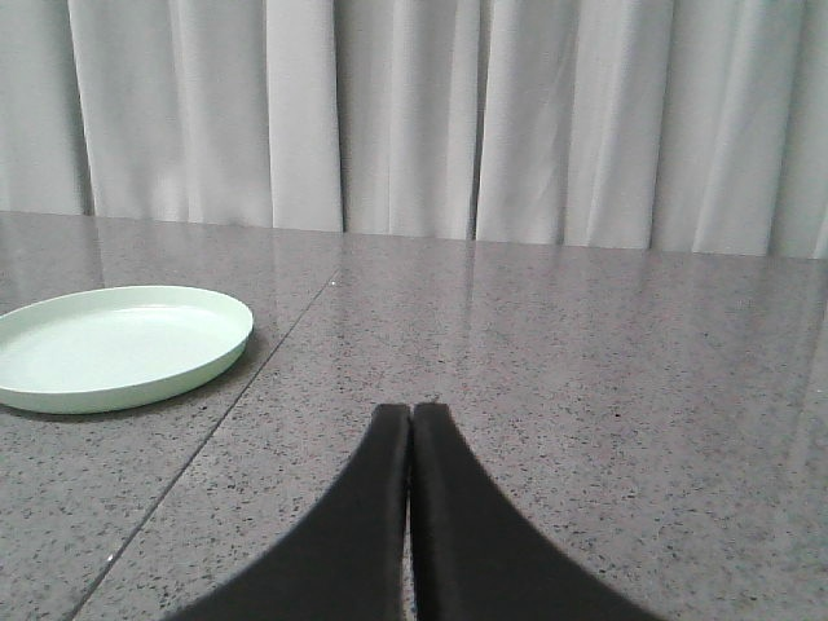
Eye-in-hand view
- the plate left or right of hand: left
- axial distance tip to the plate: 302 mm
